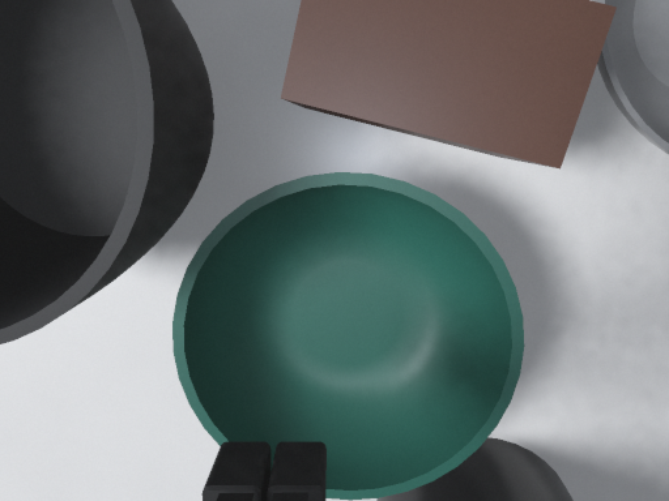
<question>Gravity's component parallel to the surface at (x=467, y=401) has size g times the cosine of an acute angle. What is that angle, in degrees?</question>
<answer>Around 24 degrees</answer>
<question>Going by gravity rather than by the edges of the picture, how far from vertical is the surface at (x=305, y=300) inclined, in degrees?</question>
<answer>Around 90 degrees</answer>
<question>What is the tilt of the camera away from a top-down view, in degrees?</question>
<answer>Around 13 degrees</answer>
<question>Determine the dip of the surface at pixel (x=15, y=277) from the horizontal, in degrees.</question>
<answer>Around 83 degrees</answer>
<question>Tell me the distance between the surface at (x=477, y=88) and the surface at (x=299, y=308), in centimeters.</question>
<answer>Around 8.5 cm</answer>
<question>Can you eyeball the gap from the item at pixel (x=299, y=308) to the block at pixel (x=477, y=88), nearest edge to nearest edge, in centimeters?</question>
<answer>Around 1.1 cm</answer>
